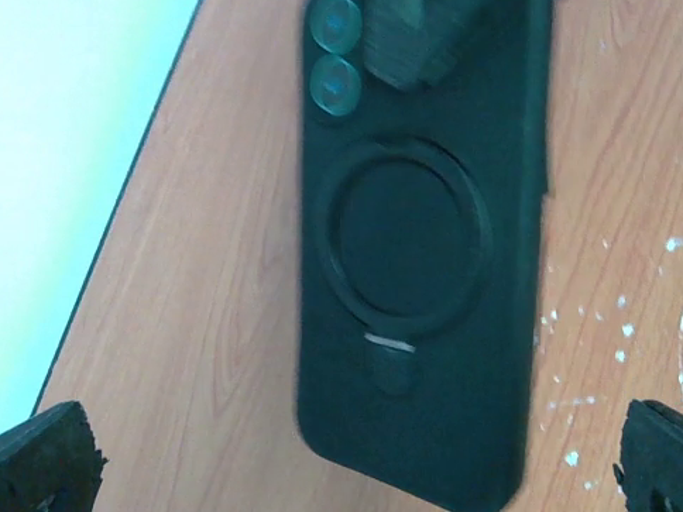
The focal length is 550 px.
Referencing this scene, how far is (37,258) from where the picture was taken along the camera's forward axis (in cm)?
48.8

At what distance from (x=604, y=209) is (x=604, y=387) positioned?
0.087 m

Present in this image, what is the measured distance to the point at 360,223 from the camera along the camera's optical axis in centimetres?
15.7

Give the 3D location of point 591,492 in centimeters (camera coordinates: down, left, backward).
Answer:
(10.5, -11.1, -24.6)

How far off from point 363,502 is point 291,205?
0.643 feet

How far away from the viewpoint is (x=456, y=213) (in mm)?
137

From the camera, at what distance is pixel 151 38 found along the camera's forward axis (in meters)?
0.526

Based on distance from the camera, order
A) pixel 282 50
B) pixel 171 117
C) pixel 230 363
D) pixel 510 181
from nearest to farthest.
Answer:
pixel 510 181 → pixel 230 363 → pixel 282 50 → pixel 171 117

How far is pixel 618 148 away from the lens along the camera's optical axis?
0.912 ft

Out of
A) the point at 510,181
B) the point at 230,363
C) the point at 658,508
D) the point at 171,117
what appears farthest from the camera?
the point at 171,117

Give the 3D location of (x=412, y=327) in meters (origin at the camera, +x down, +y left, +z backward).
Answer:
(0.019, -0.019, -0.148)

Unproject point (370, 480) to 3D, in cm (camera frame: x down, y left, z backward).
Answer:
(12.2, -1.6, -30.4)

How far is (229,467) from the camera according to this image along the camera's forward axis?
357 millimetres

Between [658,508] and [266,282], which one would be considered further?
[266,282]

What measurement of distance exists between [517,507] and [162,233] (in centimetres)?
33.1

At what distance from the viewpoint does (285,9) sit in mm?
452

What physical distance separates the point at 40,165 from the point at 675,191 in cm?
47.3

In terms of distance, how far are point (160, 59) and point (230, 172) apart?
19.1 centimetres

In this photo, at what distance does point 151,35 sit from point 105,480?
0.395m

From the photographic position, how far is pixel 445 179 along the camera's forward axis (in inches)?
5.46

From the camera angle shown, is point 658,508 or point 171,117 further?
point 171,117

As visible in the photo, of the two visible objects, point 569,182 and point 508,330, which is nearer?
point 508,330

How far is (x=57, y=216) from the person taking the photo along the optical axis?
0.495 meters
